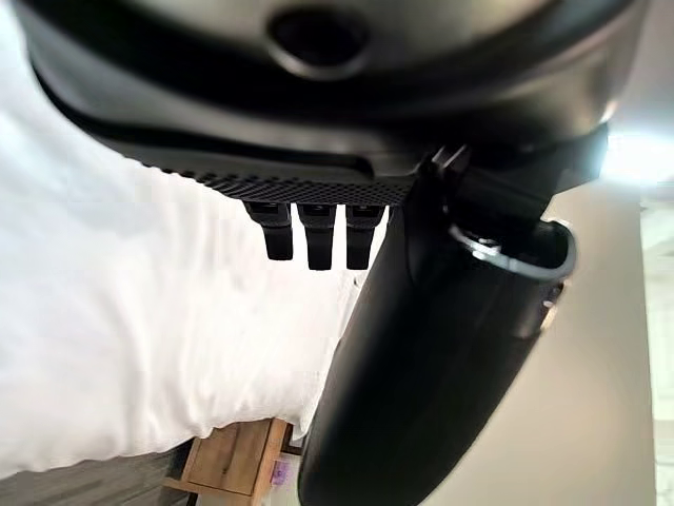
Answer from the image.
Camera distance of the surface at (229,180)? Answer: 7.7 centimeters
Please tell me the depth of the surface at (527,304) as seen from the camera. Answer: 6.4 centimeters
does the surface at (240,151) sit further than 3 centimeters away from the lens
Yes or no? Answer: yes
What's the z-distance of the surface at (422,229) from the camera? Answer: 6.6 centimeters
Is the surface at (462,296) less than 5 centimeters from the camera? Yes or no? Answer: no
